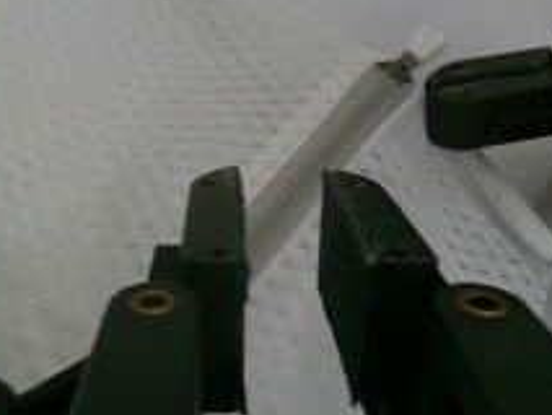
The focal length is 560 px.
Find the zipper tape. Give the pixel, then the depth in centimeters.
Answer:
[325,151], 21.0 centimeters

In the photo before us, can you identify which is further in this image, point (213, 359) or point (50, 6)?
point (50, 6)

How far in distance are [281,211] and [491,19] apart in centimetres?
21.7

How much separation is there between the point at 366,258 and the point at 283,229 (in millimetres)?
105

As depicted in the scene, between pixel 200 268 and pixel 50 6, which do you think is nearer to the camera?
pixel 200 268

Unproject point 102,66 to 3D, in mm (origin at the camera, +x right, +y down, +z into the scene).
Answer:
(-62, -50, 195)

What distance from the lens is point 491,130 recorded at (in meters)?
0.195

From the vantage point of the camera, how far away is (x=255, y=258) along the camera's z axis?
17.4 cm

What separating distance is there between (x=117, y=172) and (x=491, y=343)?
0.437ft

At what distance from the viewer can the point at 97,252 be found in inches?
6.14

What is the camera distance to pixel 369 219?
0.090m

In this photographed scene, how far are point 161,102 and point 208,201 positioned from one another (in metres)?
0.112

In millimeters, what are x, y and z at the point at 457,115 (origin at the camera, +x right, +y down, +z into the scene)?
(60, -31, 194)

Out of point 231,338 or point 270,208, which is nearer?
point 231,338

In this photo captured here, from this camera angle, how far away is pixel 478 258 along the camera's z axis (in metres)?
0.211

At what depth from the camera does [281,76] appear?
229mm

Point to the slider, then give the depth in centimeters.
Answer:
[397, 63], 25.2 centimeters

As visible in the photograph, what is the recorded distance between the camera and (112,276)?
0.154 metres

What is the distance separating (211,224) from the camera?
8.8cm
